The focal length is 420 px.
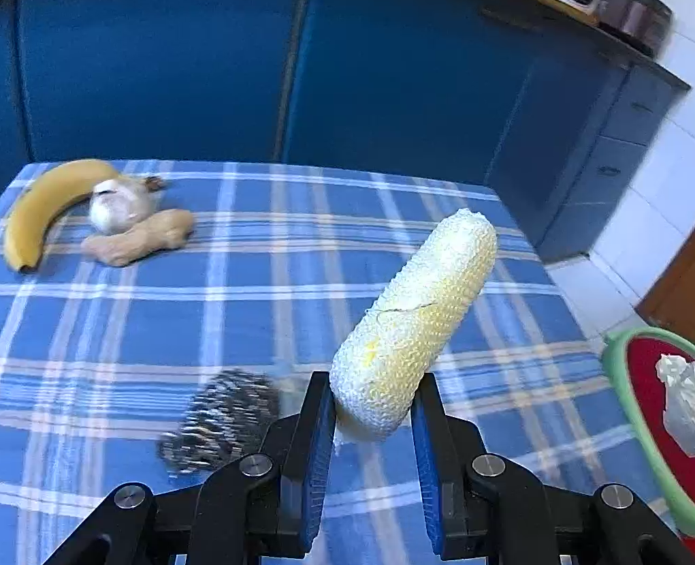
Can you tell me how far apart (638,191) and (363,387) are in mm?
1515

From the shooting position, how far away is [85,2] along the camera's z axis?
0.34 metres

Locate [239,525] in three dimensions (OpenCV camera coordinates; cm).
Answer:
(-1.9, 4.2, 6.3)

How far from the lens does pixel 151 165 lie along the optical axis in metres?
0.38

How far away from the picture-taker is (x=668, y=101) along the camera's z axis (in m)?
0.95

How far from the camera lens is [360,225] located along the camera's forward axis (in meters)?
0.37

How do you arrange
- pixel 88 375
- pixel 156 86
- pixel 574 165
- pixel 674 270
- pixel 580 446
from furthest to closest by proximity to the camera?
1. pixel 674 270
2. pixel 574 165
3. pixel 156 86
4. pixel 580 446
5. pixel 88 375

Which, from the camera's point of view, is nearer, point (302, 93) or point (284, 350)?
point (284, 350)

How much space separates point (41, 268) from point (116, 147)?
0.992 ft

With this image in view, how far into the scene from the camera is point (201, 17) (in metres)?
0.42

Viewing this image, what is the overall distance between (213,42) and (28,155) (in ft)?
0.97

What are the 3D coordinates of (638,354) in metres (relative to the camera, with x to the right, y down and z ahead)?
(0.333, 0.085, 0.394)

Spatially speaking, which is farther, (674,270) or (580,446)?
(674,270)

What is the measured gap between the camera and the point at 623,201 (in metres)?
1.24

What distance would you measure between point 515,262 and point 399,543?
0.914ft

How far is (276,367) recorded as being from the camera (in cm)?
25.2

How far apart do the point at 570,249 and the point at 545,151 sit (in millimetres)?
583

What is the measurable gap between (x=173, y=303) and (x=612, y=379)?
35.9 centimetres

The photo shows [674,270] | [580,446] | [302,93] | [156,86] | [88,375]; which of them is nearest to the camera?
[88,375]

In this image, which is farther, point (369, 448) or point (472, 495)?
point (369, 448)

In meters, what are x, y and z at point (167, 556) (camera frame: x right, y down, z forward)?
(-0.037, 0.055, 0.066)

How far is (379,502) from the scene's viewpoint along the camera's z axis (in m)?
0.20

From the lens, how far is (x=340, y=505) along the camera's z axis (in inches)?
7.72
